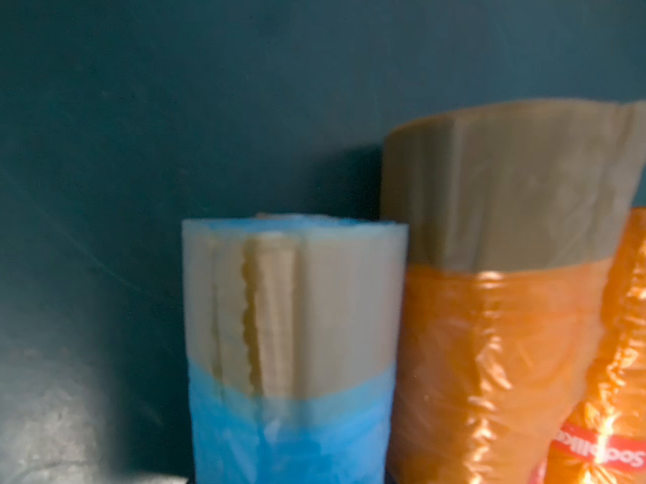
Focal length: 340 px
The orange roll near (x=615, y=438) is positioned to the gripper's right.
